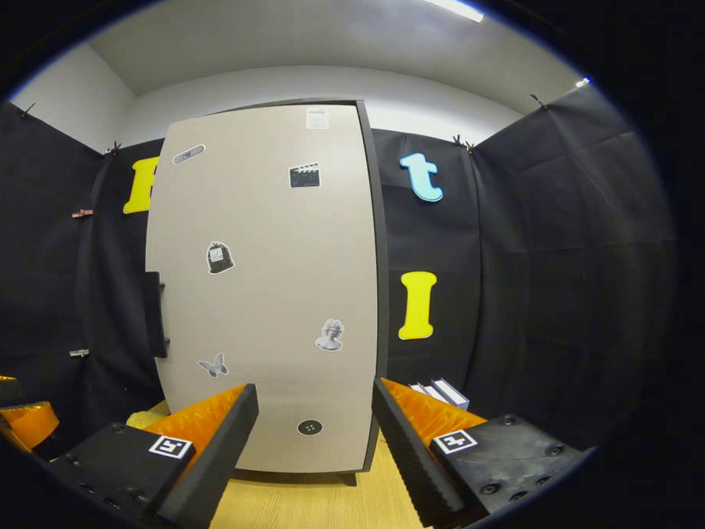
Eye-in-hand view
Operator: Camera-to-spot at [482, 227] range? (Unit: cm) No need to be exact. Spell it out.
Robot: One hundred one centimetres
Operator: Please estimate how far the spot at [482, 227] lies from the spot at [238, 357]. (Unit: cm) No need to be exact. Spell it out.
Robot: One hundred eight centimetres
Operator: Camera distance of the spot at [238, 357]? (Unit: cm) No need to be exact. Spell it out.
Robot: Thirty-three centimetres
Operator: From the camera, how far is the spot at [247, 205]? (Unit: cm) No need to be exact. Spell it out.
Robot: Thirty-five centimetres
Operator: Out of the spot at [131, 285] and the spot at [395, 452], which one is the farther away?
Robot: The spot at [131, 285]
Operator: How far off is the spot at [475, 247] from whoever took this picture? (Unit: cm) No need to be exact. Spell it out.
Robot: One hundred two centimetres
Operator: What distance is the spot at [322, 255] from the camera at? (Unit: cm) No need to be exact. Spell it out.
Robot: Thirty-five centimetres
